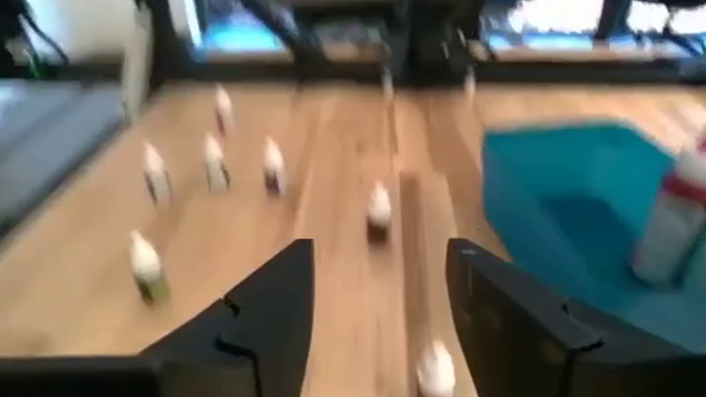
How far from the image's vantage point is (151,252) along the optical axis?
0.30 metres

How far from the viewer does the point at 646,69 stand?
61.6 cm

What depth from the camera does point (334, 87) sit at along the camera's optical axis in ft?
2.04

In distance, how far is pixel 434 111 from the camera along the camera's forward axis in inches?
21.94

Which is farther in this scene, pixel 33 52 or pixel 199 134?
pixel 33 52

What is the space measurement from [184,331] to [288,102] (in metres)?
0.54

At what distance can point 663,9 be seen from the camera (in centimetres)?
277.5

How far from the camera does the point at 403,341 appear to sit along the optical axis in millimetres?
290

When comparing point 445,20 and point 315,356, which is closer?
point 315,356

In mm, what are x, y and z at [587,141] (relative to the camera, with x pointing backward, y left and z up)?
(-396, -198, 48)

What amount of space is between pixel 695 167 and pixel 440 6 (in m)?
0.37

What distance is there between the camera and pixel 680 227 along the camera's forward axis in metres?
0.29

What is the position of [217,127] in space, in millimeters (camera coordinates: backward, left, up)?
(-528, 155, 82)

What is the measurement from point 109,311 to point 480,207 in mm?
292

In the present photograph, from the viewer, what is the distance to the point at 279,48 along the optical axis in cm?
69.0

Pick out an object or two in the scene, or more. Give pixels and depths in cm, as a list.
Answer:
- red-capped bottle (432,384): 23.0 cm

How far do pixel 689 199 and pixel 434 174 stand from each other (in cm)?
20.5

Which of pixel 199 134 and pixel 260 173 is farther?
pixel 199 134
